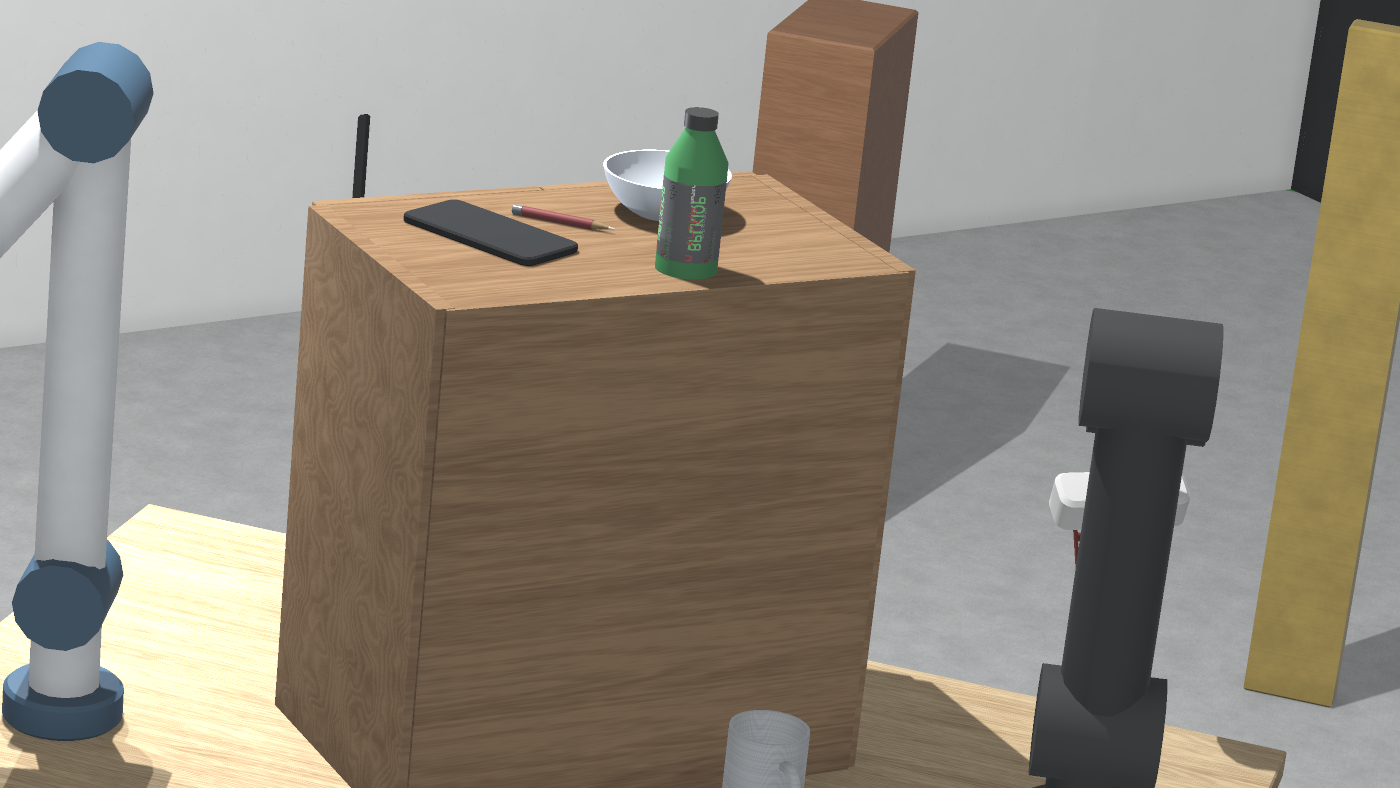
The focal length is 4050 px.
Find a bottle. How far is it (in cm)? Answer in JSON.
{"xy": [693, 200], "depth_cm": 359.4}
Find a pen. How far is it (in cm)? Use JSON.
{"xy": [558, 217], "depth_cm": 372.8}
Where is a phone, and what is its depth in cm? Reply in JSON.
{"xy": [491, 232], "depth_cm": 366.3}
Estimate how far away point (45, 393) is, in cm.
368.4
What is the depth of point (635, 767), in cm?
375.4
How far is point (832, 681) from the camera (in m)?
3.828
